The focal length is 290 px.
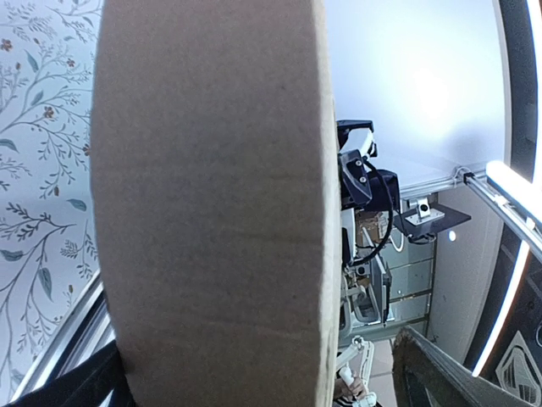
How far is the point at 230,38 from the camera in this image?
5.6 centimetres

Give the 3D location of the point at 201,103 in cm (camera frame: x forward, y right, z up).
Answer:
(5.9, -1.4, 2.1)

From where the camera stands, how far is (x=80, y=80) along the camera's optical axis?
306 millimetres

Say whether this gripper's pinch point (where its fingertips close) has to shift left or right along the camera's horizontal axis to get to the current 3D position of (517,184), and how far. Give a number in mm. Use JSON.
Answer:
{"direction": "right", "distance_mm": 632}

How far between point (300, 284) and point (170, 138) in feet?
0.139

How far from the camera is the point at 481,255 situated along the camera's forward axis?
2748mm

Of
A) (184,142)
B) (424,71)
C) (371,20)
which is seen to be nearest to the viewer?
(184,142)

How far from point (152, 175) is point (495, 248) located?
11.627ft

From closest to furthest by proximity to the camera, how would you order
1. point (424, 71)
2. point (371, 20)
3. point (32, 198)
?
point (32, 198) < point (371, 20) < point (424, 71)

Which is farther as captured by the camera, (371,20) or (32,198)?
(371,20)

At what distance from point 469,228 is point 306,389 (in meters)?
3.838

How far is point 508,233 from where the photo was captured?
2.287m

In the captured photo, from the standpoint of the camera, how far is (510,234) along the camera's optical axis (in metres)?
2.244

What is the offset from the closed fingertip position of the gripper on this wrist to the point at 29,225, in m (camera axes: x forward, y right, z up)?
(0.118, -0.229, 0.028)

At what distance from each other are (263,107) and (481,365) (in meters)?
4.291

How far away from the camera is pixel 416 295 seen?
4447 millimetres

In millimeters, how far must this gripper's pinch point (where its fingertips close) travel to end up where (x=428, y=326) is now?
5632

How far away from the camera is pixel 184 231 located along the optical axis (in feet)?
0.204

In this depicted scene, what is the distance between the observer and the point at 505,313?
2236 mm

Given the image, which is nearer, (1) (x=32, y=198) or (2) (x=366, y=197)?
(1) (x=32, y=198)

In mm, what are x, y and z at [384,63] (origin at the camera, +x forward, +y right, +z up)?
(700, 322, 378)

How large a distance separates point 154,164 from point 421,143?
89.4cm

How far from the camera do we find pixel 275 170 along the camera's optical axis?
0.189 ft

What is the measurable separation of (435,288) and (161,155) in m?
5.121

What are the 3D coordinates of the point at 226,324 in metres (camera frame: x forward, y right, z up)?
(0.063, -0.010, -0.029)

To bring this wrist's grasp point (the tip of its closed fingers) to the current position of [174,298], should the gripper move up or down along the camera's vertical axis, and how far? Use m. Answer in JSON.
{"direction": "up", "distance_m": 0.029}

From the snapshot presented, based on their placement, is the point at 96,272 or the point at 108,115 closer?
the point at 108,115
